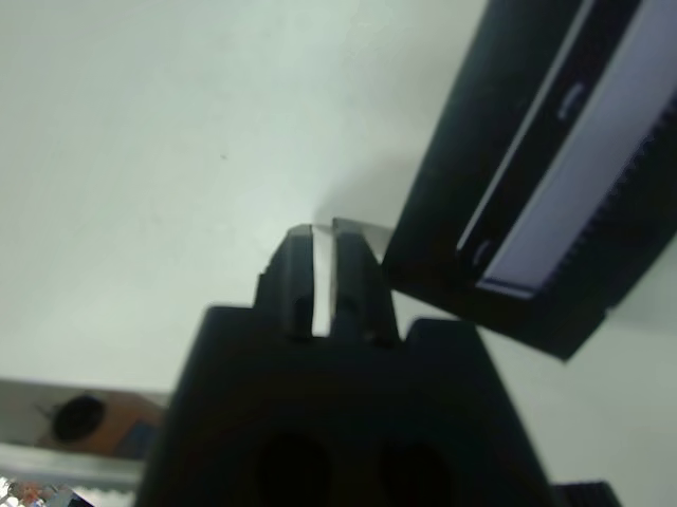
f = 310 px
Looking at this photo, what's the depth of the spot at pixel (16,358)?
(a) 1429mm
(b) 656mm
(c) 138mm
(d) 301mm
(d) 301mm
In this picture, how far from the camera is the spot at pixel (403,76)?
(a) 26mm
(b) 167mm
(c) 90mm
(d) 48mm
(c) 90mm
Which is nearer to us in this shot, the spot at pixel (673,340) or the spot at pixel (111,106)?
(a) the spot at pixel (111,106)
(b) the spot at pixel (673,340)
(b) the spot at pixel (673,340)
distance camera the spot at pixel (65,199)
(a) 948mm
(b) 167mm
(c) 298mm
(d) 531mm
(b) 167mm
Estimate depth: the spot at pixel (73,313).
(a) 216mm
(b) 449mm
(c) 312mm
(d) 646mm
(a) 216mm
What depth does the camera see the spot at pixel (107,33) at?
(a) 193mm
(b) 116mm
(c) 70mm
(b) 116mm
